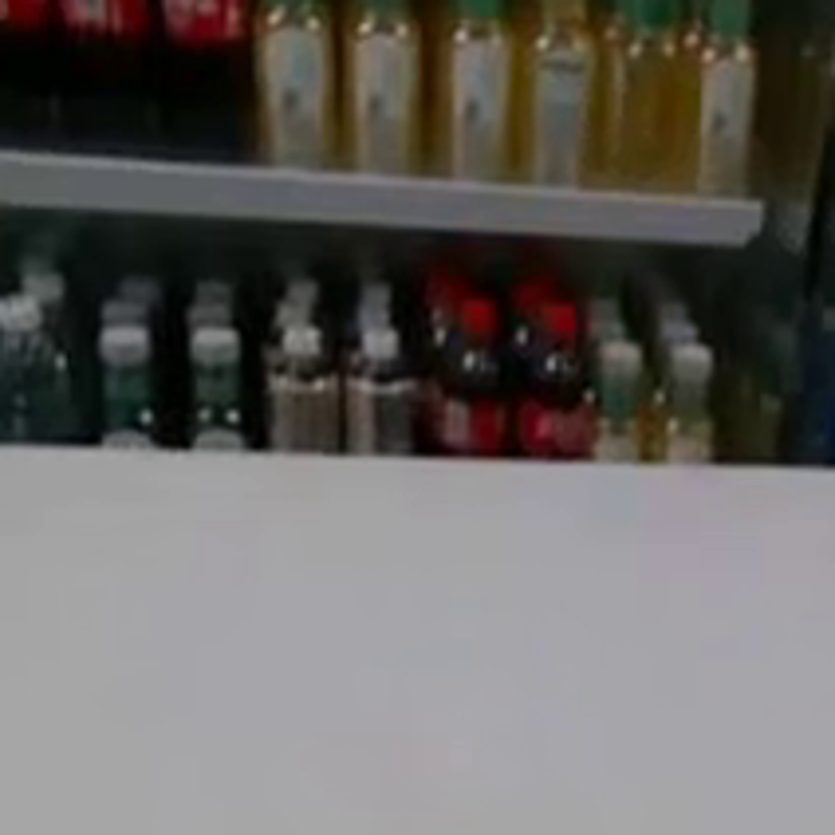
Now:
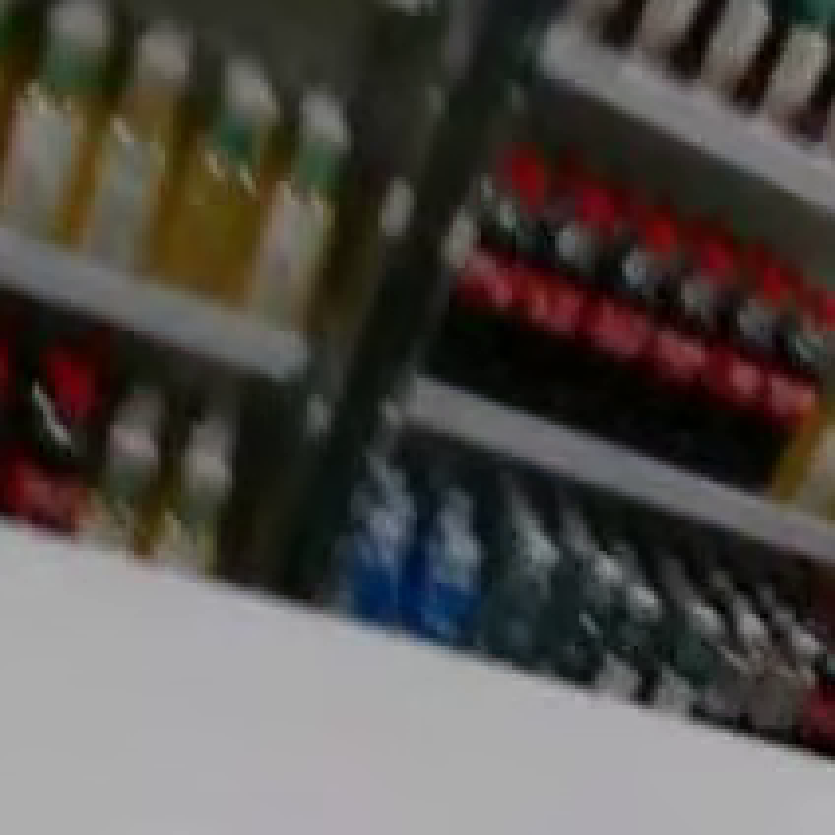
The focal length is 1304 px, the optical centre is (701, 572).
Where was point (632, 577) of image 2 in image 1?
out of view
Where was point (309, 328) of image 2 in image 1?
[753, 185]
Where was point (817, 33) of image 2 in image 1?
out of view
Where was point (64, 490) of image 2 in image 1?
[574, 419]
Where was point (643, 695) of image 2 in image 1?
out of view
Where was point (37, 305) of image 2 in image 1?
[480, 244]
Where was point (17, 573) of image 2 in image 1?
out of view
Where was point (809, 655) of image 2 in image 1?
out of view
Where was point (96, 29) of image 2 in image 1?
out of view
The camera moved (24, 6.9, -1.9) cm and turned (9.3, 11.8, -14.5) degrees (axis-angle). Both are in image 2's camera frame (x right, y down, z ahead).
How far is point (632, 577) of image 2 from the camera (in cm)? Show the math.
Match in image 1: out of view, so can't triangulate
Depth by eye ≈ 151.3 cm
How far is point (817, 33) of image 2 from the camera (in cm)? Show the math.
Match in image 1: out of view, so can't triangulate
Depth by eye ≈ 128.4 cm
